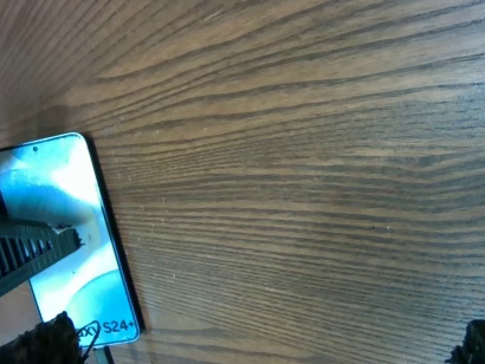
* **the phone located at (46, 169) lateral side relative to the gripper:** left
* **approach-axis distance from the jaw tips to the phone located at (46, 169):** 18.1 cm
